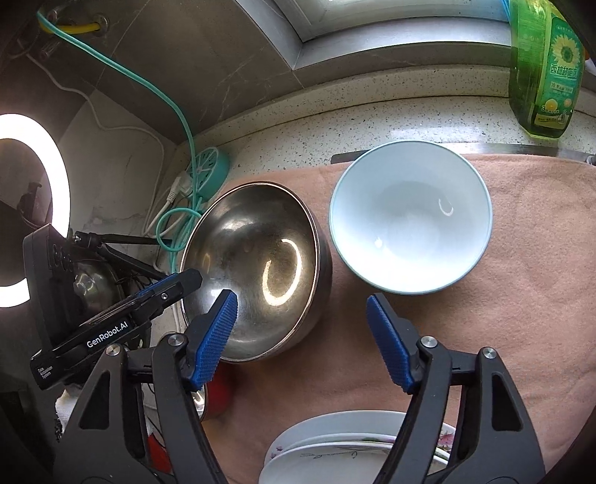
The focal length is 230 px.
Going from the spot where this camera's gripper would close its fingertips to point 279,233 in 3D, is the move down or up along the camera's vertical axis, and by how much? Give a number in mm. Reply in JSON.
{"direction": "up", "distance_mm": 38}

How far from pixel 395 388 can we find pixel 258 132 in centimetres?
43.3

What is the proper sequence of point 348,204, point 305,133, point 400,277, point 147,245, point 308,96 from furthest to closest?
point 147,245
point 305,133
point 308,96
point 348,204
point 400,277

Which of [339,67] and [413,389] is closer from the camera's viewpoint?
[413,389]

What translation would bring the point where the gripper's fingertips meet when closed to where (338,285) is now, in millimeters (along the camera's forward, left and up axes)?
(65, -32, -7)

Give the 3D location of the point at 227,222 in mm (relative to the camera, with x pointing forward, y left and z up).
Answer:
(206, 67, 12)

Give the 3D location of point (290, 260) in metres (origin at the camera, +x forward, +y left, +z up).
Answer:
(0.187, 0.007, -0.020)

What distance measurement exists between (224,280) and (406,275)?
158 mm

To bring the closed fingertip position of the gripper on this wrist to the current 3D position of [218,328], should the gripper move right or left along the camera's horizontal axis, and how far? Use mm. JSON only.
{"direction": "left", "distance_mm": 36}

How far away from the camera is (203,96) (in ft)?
1.092

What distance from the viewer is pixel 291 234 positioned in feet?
0.606

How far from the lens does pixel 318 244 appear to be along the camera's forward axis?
0.447ft

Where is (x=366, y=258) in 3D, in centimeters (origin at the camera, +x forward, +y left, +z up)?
(14.8, -4.5, -1.6)

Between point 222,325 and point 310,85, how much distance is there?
340mm

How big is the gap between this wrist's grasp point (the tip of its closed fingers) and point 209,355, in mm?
66

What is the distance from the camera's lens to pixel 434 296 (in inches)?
5.96

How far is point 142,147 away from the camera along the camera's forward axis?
0.399 meters

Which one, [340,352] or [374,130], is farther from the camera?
[374,130]

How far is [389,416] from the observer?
0.114m

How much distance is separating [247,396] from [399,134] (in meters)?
0.359

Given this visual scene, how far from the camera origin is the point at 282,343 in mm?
127

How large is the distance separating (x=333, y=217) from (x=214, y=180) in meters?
0.298

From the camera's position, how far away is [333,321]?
185 millimetres

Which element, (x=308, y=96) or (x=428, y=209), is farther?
(x=308, y=96)

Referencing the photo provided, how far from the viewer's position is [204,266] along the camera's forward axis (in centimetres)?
20.9

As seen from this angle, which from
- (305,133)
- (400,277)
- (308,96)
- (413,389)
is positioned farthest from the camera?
(305,133)

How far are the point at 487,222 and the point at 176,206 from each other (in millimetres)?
442
